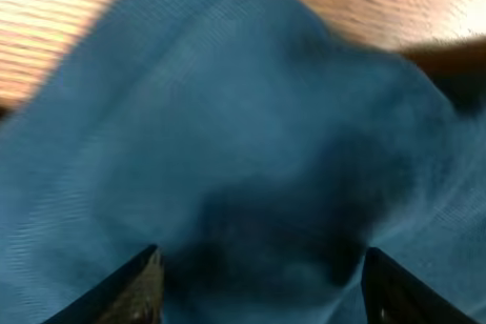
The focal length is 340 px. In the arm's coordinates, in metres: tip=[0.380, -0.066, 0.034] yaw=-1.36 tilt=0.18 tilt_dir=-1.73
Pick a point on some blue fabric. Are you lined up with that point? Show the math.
Blue fabric: at (249, 145)
Where the gripper would land: (249, 199)
Offset right in the image ≈ 0.000 m
Offset up in the image ≈ 0.019 m
Image right, in the arm's axes = (cos(yaw), sin(yaw)) = (cos(-1.36), sin(-1.36)) = (0.209, -0.978)
Image up, in the arm's axes = (-sin(yaw), cos(yaw)) = (0.978, 0.209)
Move = offset right × image right + offset up × image up = 0.000 × (0.209, -0.978) + 0.019 × (0.978, 0.209) = (0.019, 0.004) m
Goal = tip + move = (0.380, -0.066) + (0.019, 0.004) = (0.399, -0.062) m
Distance to move = √(0.019² + 0.004²) = 0.019 m
Lined up (within 0.02 m)? 0.019 < 0.02, so yes
